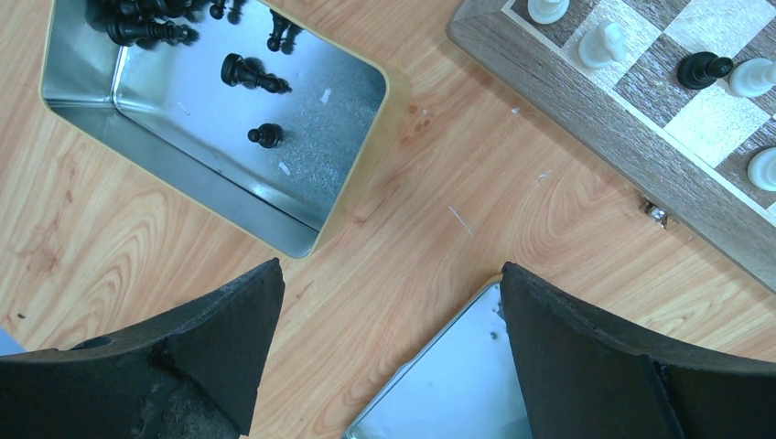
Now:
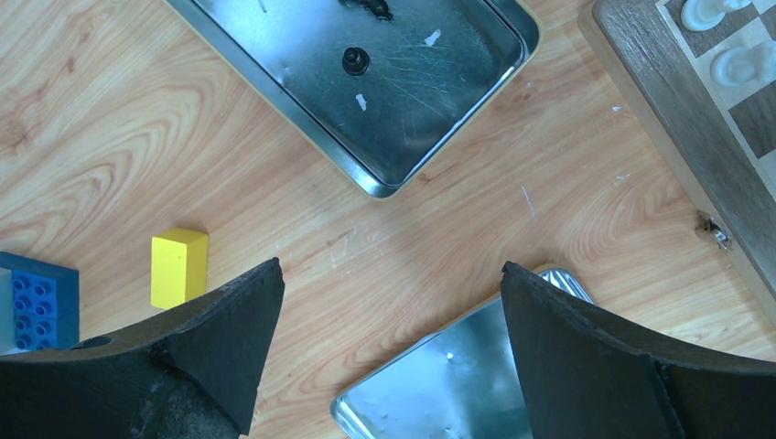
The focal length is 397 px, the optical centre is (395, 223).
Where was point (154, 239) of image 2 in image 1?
hidden
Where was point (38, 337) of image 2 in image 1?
hidden
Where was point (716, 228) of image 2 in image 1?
[653, 204]
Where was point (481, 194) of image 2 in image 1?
[414, 223]
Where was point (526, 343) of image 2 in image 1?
on the gripper
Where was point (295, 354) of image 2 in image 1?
[300, 400]
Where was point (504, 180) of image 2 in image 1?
[431, 205]
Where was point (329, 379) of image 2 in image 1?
[335, 418]
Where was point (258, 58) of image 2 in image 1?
[193, 153]
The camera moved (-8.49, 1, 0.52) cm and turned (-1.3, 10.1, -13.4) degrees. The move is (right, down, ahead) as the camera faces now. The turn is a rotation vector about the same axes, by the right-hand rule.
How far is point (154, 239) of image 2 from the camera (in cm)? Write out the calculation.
Match in image 1: hidden, so can't triangulate
Estimated depth ≈ 25.1 cm
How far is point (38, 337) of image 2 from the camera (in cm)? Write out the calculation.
Match in image 1: hidden, so can't triangulate
Estimated depth ≈ 28.6 cm
